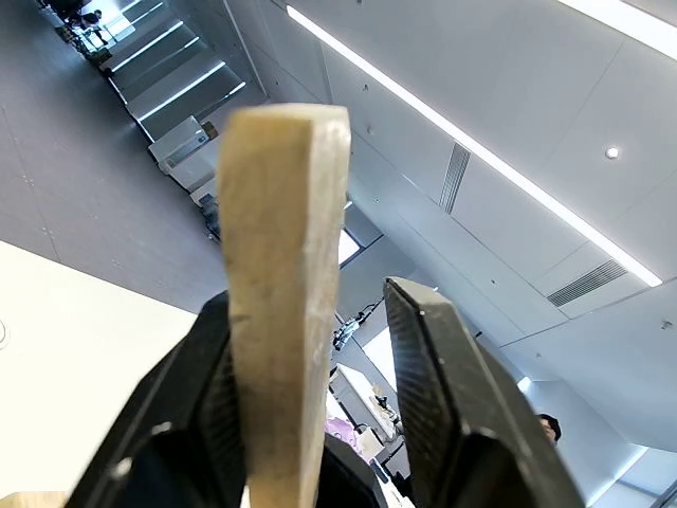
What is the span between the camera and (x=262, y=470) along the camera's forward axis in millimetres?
72

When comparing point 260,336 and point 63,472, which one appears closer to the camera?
point 260,336

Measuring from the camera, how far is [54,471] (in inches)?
10.12

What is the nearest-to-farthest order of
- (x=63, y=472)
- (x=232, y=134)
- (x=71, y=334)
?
(x=232, y=134) → (x=63, y=472) → (x=71, y=334)

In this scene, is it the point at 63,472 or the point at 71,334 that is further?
the point at 71,334

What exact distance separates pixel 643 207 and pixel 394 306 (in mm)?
2402

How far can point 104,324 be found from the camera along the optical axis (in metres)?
0.44

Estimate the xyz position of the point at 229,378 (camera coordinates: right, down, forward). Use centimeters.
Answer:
(-2.1, 2.1, 6.1)

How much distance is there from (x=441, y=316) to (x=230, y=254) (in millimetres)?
45

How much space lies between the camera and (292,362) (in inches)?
2.37

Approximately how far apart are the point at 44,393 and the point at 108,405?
0.228 ft

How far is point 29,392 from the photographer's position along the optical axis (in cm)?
28.4

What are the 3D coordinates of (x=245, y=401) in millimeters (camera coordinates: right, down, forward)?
(-18, 26, 64)

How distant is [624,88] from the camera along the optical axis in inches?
59.29

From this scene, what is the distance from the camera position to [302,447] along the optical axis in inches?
2.72

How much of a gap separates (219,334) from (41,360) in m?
0.38

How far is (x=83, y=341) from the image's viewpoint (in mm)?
386

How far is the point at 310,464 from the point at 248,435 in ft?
0.07

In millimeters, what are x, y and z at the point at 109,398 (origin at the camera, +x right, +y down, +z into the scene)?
(-257, 144, 363)

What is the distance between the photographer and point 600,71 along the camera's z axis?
154.6cm

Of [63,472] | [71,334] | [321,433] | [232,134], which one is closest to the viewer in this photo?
[232,134]
